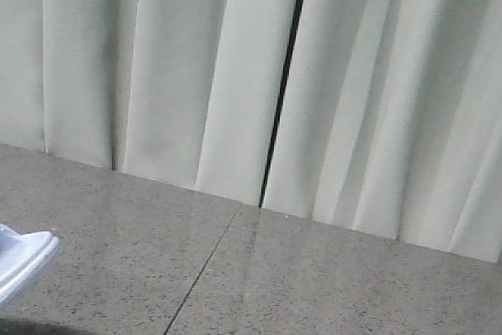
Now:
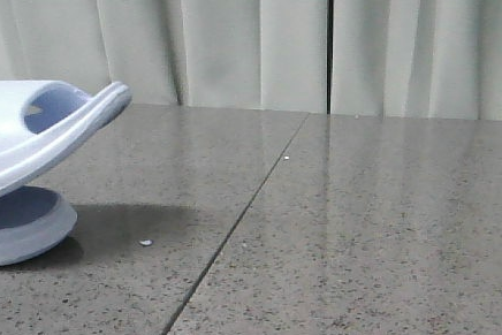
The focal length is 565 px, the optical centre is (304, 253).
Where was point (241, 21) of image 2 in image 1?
[188, 105]
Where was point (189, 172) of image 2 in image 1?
[109, 278]
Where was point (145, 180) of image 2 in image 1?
[61, 286]
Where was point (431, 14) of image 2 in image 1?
[368, 138]
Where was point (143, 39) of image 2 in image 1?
[85, 102]
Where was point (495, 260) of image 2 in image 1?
out of view
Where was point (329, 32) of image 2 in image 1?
[272, 134]
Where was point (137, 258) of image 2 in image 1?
out of view
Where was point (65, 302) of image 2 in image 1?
out of view
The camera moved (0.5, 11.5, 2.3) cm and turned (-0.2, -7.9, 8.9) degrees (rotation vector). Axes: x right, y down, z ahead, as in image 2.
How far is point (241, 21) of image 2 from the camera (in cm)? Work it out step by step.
Match in image 1: (188, 105)
Lens distortion: small
Without the rotation = (188, 105) rotated by (0.2, 7.9, -8.9) degrees = (246, 119)
Parallax in y = 119 - 21 = 98 px
Pixels from centre = 119 - 253 = -134 px
Depth = (focal length * move down - pixels from centre * move ahead) / parallax = (565 * 11.5 - (-134) * 2.3) / 98 = (6497.5 - (-308.2)) / 98 = 6805.7 / 98 = 69.4 cm
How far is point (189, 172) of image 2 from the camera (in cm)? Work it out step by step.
Match in image 1: (109, 278)
Lens distortion: small
Without the rotation = (109, 278) rotated by (0.2, 7.9, -8.9) degrees = (198, 298)
Parallax in y = 298 - 172 = 126 px
Pixels from centre = 298 - 253 = 45 px
Depth = (focal length * move down - pixels from centre * move ahead) / parallax = (565 * 11.5 - 45 * 2.3) / 126 = (6497.5 - 103.5) / 126 = 6394 / 126 = 50.7 cm
